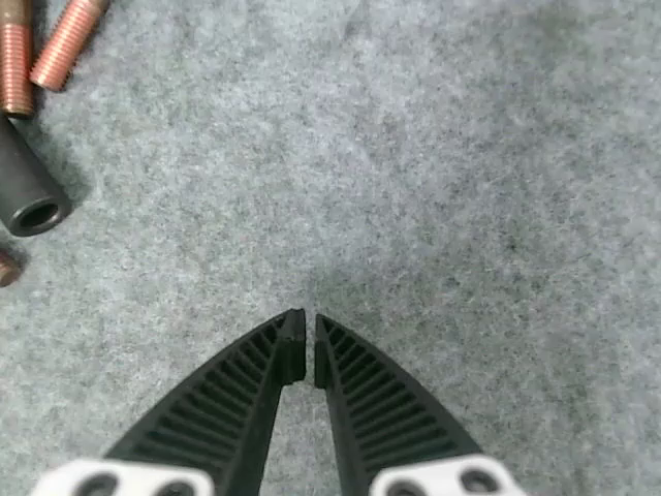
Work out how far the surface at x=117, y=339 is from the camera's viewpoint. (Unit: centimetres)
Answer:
14.1 cm or so.
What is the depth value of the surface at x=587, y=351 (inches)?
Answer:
That's 5.3 in.
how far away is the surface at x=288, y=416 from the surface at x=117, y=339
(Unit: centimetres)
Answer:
Around 5.7 cm, point to point.
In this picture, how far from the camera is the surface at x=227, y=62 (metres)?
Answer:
I'd say 0.147 m.
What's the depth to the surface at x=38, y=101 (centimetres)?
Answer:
It's about 14.8 cm away.
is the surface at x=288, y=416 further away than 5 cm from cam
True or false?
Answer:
True.
